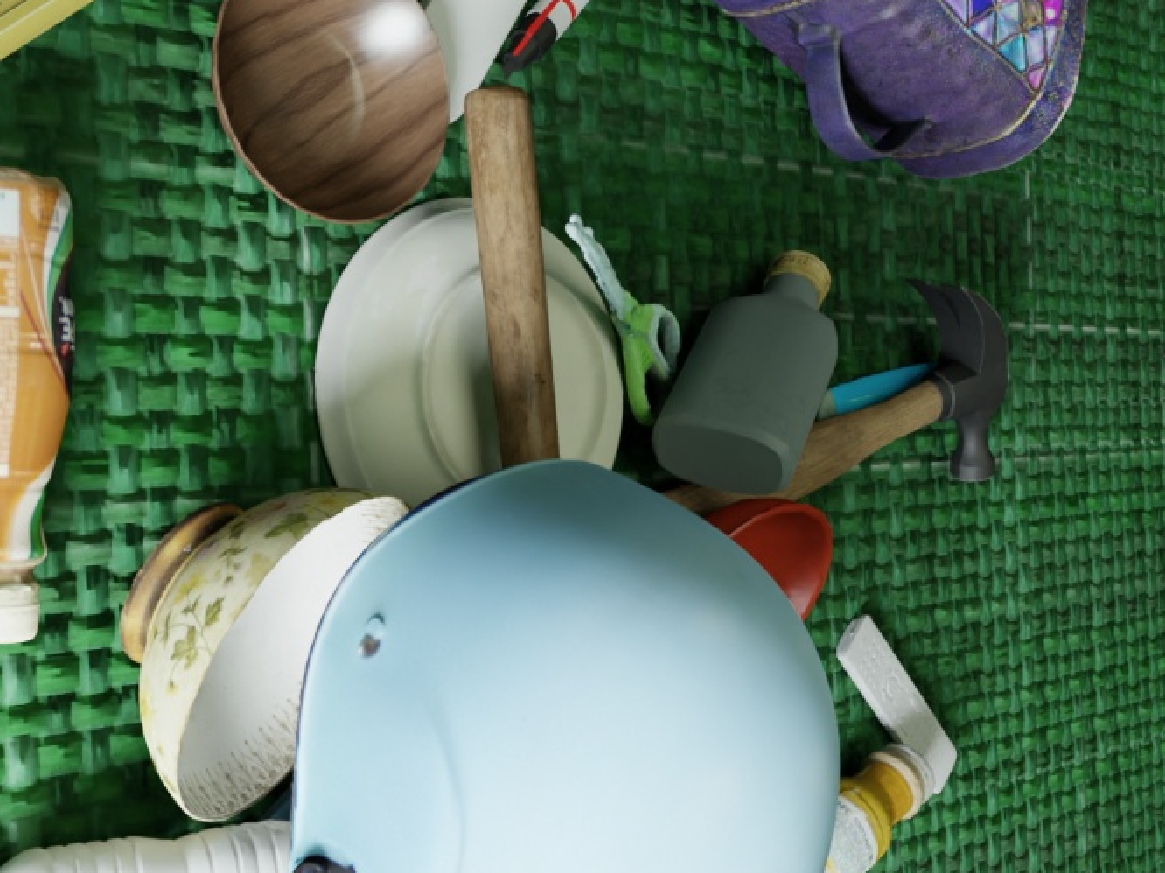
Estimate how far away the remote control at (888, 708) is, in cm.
96.6
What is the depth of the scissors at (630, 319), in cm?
76.8
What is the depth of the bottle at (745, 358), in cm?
84.0
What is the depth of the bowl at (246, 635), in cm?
62.1
